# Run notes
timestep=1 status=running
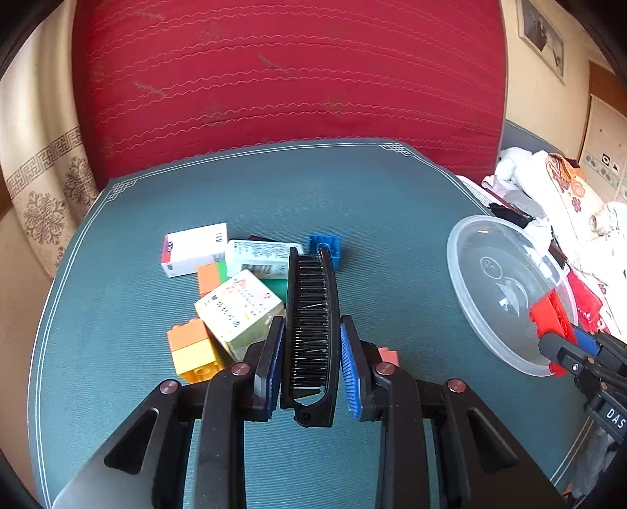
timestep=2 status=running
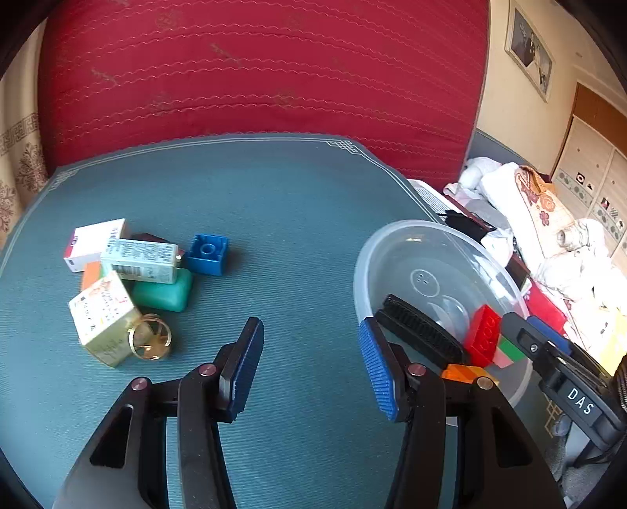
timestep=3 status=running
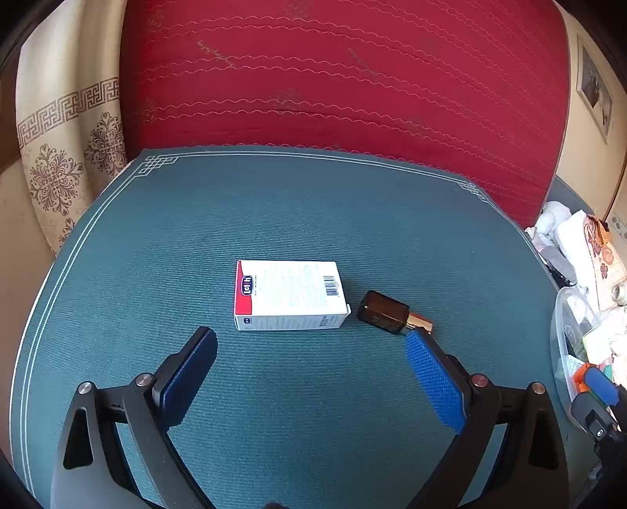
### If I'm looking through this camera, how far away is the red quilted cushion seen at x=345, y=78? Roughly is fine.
approximately 39 centimetres

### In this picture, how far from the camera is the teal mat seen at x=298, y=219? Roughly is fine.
approximately 26 centimetres

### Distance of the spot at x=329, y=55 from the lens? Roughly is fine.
approximately 36 centimetres

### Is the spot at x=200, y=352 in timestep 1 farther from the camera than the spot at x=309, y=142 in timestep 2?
no

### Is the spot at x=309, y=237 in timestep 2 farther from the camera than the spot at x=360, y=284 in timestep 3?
yes

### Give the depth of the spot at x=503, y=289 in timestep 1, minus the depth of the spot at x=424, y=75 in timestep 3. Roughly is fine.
-17 centimetres

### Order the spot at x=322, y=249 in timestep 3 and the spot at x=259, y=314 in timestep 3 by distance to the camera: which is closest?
the spot at x=259, y=314 in timestep 3

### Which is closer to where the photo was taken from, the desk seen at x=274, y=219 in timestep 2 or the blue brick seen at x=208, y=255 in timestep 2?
the blue brick

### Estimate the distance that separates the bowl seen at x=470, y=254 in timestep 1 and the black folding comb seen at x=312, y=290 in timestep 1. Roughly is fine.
approximately 24 centimetres

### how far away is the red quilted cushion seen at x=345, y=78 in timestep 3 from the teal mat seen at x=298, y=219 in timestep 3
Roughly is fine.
approximately 38 centimetres

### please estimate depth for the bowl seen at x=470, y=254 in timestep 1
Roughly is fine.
approximately 25 centimetres

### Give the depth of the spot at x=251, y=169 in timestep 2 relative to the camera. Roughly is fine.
approximately 36 centimetres

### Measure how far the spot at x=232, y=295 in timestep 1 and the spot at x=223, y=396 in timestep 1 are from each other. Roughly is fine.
approximately 11 centimetres

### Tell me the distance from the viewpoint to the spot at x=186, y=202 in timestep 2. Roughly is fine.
approximately 27 centimetres

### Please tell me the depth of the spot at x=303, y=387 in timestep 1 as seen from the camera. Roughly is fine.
approximately 10 centimetres

